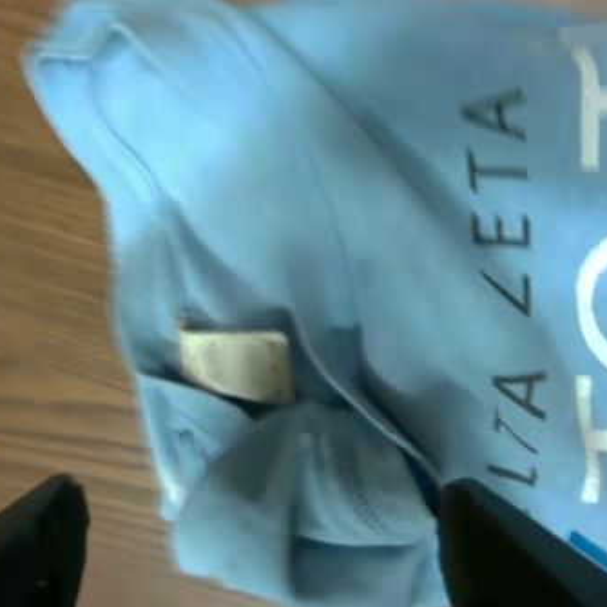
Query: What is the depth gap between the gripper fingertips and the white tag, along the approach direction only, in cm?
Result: 9.5 cm
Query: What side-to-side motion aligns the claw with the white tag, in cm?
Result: Left 0.9 cm
